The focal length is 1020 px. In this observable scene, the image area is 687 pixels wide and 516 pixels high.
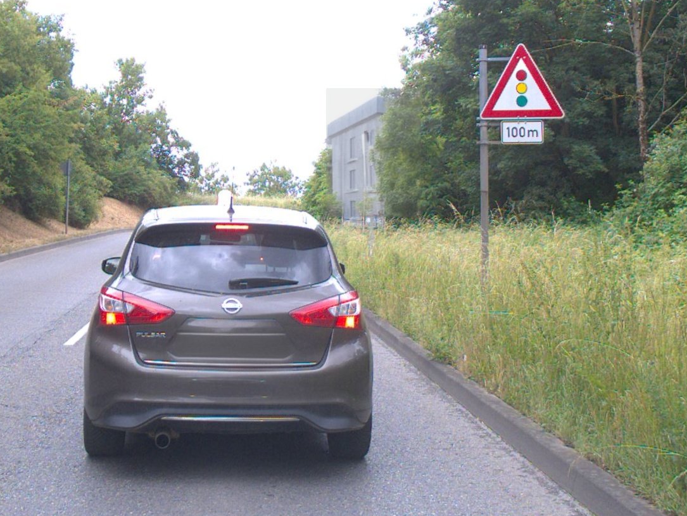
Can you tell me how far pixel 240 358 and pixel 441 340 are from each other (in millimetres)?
4521

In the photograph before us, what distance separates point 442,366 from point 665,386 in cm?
436

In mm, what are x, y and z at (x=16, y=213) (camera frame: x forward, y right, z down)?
(40012, -13079, -1670)

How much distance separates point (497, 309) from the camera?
909 cm

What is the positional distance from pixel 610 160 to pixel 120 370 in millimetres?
28293

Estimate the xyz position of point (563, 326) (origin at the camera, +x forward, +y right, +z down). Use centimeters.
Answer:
(770, 160, 47)

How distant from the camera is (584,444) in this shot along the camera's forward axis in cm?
629

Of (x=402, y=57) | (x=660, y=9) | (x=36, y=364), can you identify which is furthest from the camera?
(x=402, y=57)

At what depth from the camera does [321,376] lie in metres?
5.80

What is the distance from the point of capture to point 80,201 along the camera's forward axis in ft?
158

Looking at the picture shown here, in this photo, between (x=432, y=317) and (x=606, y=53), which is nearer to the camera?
(x=432, y=317)

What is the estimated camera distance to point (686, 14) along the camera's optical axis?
29.1 meters

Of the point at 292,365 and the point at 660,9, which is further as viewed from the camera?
the point at 660,9

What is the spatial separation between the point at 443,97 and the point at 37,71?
14290 millimetres

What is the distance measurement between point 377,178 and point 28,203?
2312 centimetres

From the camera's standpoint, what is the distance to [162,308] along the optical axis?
229 inches

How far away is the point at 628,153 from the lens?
30.5 metres

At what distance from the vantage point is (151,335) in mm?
5784

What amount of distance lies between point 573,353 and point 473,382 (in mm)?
1525

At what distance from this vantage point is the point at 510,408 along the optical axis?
295 inches

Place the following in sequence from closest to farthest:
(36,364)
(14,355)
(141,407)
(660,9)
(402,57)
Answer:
(141,407), (36,364), (14,355), (660,9), (402,57)

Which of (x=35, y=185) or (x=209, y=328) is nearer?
(x=209, y=328)

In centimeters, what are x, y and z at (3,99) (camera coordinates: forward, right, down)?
(3743, -1281, -569)
